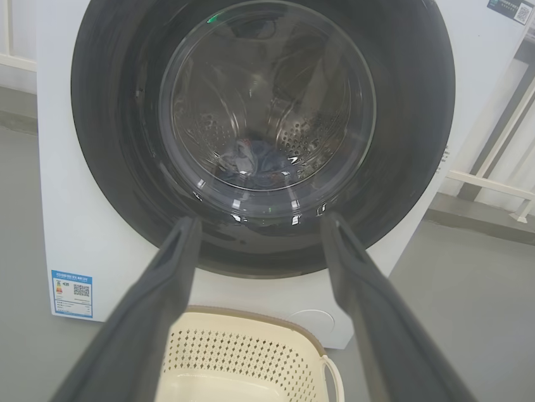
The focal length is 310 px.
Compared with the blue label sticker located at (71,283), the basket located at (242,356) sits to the right in the photo.
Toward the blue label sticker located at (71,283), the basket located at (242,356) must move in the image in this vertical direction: up.
